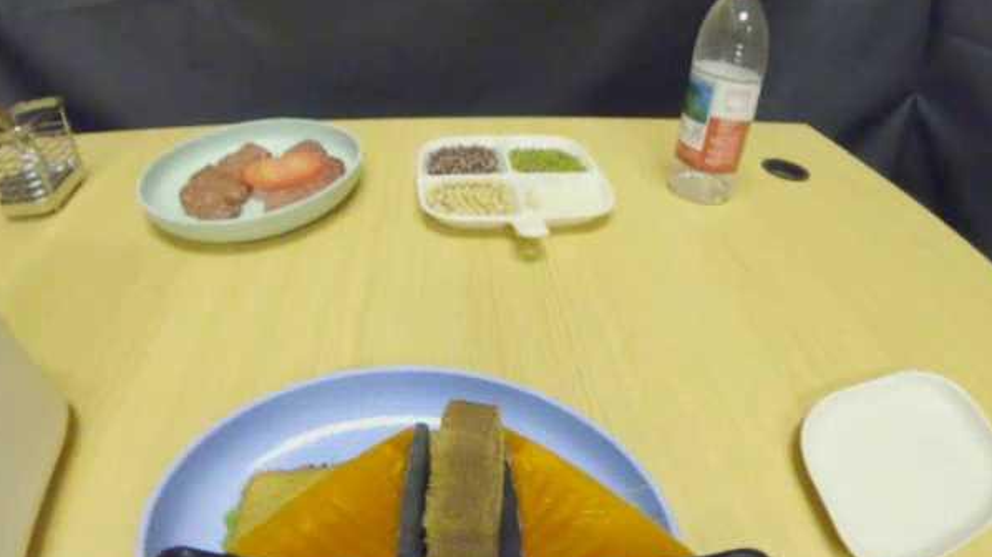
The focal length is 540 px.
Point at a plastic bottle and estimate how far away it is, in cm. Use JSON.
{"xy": [727, 70], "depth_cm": 38.6}
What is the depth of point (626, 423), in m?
0.235
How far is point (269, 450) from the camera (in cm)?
19.6
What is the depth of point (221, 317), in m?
0.295
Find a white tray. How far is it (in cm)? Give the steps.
Pixel: (536, 186)
Edges: (417, 186), (611, 186)
Span in pixels = 611 - 417 = 194 px
Actual span ≈ 16.4 cm
Depth = focal length * actual span / span in pixels = 540 * 16.4 / 194 = 45.6 cm
